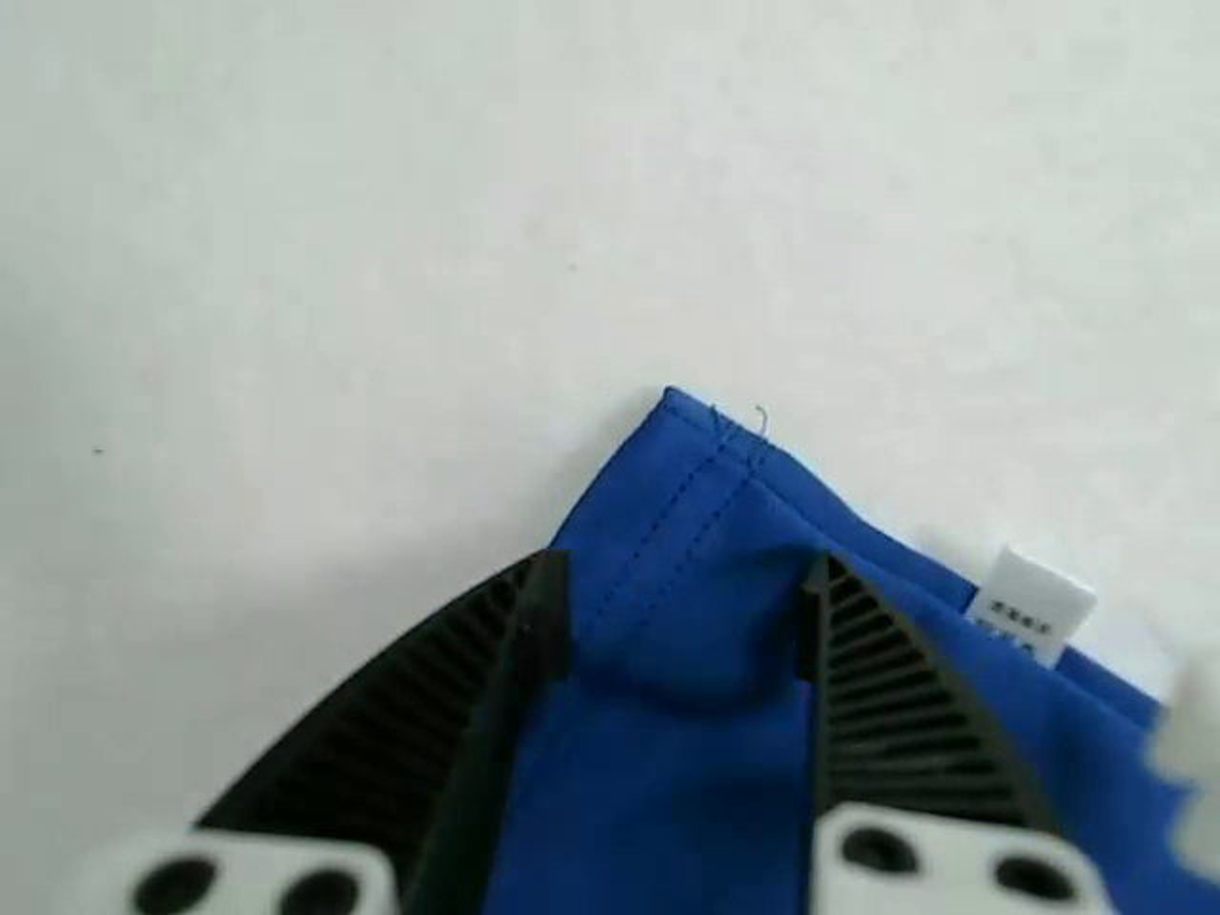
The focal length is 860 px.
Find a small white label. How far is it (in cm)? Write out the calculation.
Pixel: (1030, 605)
Edges: (986, 579), (1074, 632)
Span in the image = √((1074 − 986)² + (632 − 579)²) = 103 px
Physical span ≈ 1.6 cm
Depth = focal length × physical span / span in the image = 860 × 1.6 / 103 = 13.4 cm
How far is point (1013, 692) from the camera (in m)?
0.13
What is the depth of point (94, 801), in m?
0.14
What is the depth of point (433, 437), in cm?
14.5
